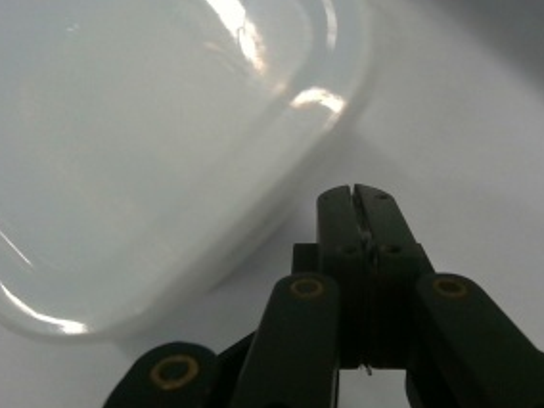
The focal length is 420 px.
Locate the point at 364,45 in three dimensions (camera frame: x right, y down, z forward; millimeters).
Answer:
(36, -62, 157)

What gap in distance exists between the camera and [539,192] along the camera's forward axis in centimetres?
14.1

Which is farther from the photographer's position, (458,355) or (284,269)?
(284,269)

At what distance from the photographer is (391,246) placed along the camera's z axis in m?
0.08

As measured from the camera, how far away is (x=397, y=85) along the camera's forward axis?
0.15 metres

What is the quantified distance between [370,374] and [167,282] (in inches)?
3.21

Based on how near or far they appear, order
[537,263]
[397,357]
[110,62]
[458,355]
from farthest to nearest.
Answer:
[110,62] > [537,263] > [397,357] > [458,355]

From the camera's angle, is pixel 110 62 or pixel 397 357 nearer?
pixel 397 357

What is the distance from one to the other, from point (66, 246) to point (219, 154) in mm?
69

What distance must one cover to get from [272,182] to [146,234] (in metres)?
0.05

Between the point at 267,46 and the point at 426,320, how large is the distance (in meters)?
0.13

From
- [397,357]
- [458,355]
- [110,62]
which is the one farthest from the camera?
[110,62]

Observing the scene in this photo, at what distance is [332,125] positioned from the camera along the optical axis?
0.16 metres

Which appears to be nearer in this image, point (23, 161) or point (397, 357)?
point (397, 357)

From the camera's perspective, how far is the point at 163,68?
6.74 inches

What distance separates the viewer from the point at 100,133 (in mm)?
172

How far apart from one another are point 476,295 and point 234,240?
0.339 feet

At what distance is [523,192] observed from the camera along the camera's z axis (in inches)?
5.59

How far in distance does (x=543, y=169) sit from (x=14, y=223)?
20.2cm

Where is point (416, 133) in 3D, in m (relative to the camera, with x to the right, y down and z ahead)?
(0.054, -0.027, 0.151)

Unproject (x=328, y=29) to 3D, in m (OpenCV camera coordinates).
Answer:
(0.022, -0.069, 0.161)

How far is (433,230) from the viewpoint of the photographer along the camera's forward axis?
14.6cm

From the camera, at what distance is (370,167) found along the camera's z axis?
6.01 inches
